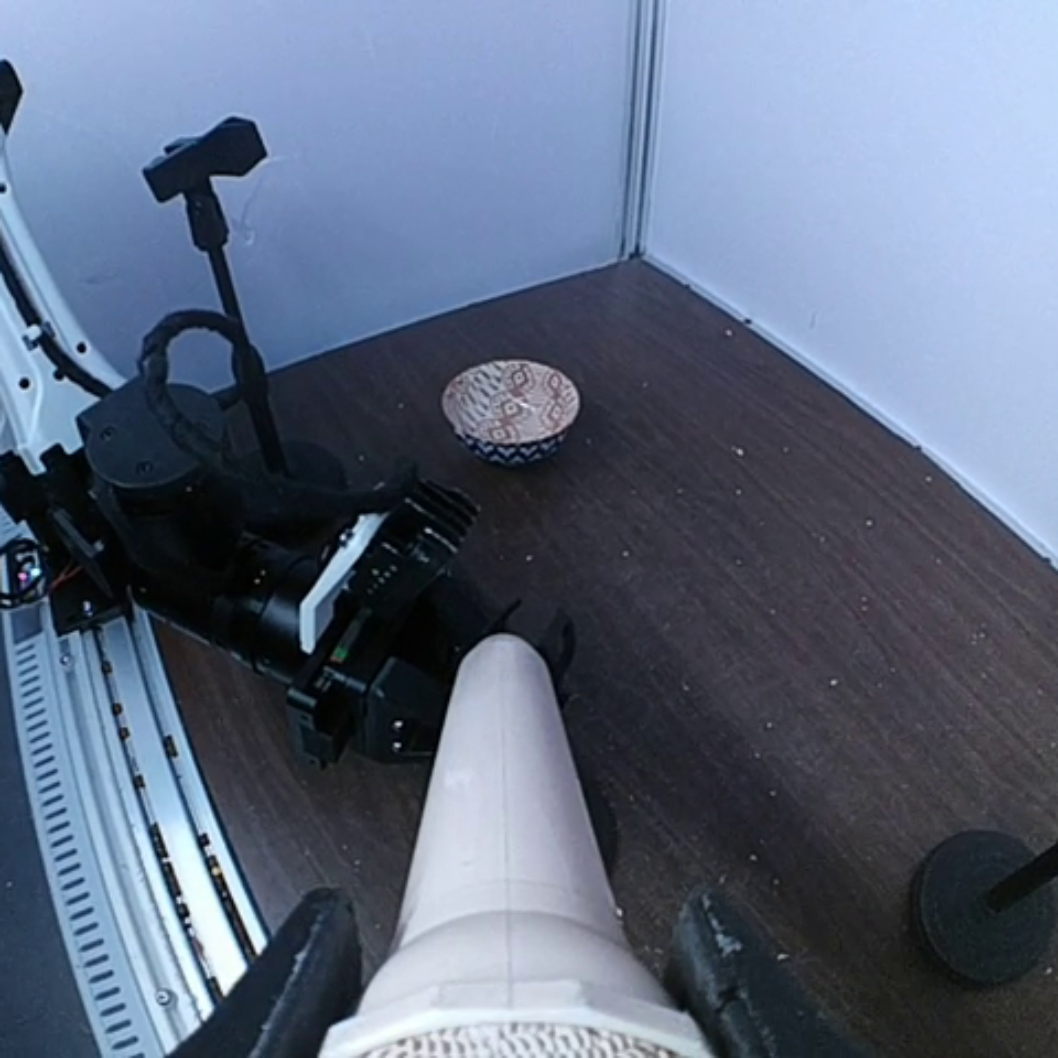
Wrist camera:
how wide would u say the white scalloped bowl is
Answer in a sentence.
A grasp on the white scalloped bowl requires a jaw opening of about 4.5 in.
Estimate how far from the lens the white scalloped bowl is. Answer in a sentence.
From the viewpoint of this photo, the white scalloped bowl is 26.9 in away.
